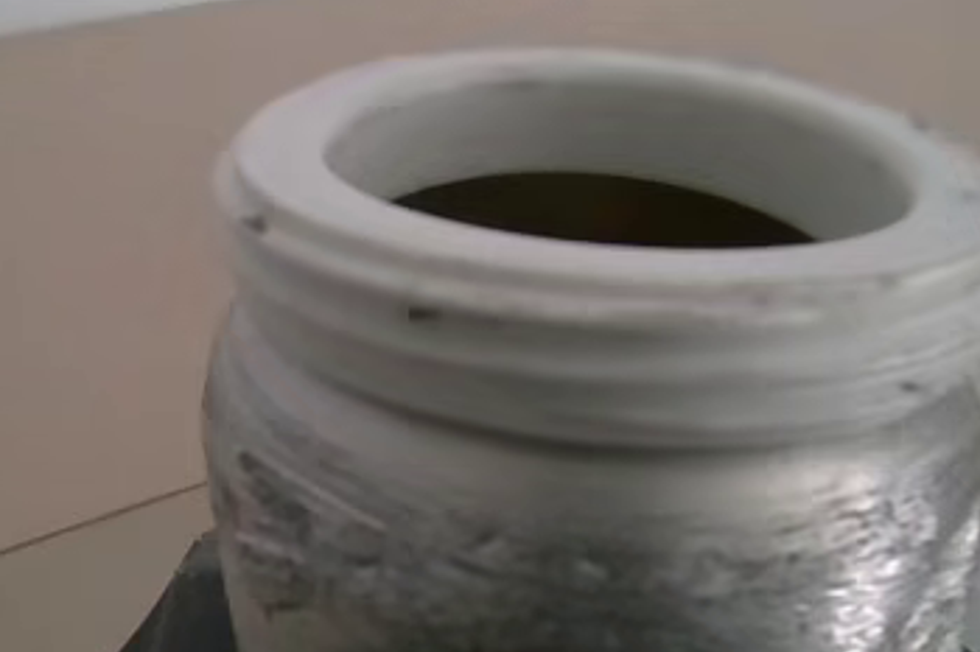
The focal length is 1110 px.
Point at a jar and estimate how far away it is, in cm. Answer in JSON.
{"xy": [592, 393], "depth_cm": 5.0}
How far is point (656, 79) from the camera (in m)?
0.066
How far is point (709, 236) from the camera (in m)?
0.070
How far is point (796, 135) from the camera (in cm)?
6.5
